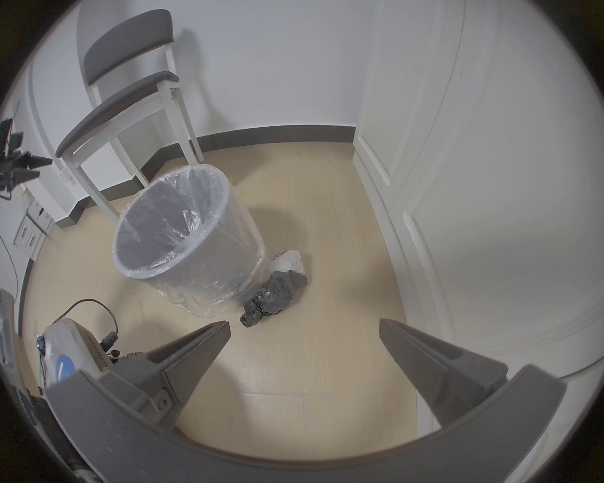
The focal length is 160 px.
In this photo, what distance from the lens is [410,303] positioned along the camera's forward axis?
325 mm

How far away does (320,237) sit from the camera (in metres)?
0.47

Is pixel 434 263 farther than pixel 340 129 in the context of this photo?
No

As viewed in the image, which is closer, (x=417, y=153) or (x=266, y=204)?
(x=417, y=153)

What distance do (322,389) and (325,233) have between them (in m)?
0.40

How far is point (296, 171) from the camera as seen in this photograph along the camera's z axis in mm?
642

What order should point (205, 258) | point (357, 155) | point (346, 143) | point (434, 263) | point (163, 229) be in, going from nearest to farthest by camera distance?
1. point (205, 258)
2. point (434, 263)
3. point (163, 229)
4. point (357, 155)
5. point (346, 143)

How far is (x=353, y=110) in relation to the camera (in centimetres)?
63.7

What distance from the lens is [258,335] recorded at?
0.33m

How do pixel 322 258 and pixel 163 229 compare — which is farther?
pixel 322 258

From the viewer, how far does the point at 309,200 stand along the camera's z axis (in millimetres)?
551

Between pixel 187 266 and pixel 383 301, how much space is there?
1.368 feet

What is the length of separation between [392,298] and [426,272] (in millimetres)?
141

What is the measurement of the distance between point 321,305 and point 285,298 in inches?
4.11

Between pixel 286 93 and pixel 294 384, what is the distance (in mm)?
1013

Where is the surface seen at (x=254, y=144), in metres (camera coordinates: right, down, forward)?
(-0.251, -0.525, 0.776)

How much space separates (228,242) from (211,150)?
2.790ft

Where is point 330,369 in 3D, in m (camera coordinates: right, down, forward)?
(0.061, 0.275, 0.294)

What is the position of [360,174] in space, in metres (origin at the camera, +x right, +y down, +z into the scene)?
(0.238, -0.273, 0.614)

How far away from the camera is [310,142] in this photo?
2.580ft

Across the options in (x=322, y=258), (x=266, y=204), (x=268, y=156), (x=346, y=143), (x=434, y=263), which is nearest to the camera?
(x=434, y=263)

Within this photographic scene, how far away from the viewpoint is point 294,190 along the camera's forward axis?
57.7cm

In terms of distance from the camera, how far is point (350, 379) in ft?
0.92
